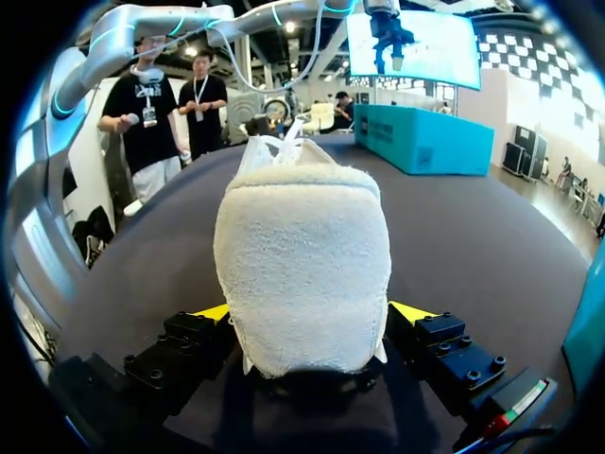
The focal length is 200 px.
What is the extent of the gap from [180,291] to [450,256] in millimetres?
285

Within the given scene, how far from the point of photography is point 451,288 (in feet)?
0.481

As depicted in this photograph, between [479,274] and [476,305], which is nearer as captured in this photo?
[476,305]

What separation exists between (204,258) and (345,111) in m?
3.805

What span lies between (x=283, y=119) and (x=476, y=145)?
3129mm

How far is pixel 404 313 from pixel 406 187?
0.282m

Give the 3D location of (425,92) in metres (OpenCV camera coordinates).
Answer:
(2.744, -3.499, 3.479)

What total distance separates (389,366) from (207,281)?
0.177 m

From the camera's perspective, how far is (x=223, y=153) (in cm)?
70.6

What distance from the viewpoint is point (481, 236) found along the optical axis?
0.646 feet

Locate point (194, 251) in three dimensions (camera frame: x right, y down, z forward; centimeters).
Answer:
(-15.0, 2.3, 21.3)

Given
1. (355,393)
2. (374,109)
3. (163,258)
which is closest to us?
(355,393)

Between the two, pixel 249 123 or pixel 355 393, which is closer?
pixel 355 393

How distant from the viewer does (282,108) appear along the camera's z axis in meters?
2.706

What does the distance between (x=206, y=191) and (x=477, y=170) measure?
0.665 m

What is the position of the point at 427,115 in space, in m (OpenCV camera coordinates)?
(0.217, -0.226, 0.293)

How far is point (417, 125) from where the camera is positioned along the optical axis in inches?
12.01

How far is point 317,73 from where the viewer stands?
464.4 cm

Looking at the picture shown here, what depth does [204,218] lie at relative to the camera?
0.275 metres

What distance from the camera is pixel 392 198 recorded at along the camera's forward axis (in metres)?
0.289

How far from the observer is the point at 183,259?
7.91 inches

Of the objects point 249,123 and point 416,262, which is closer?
point 416,262

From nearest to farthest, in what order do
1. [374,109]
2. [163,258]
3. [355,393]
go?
[355,393] < [163,258] < [374,109]
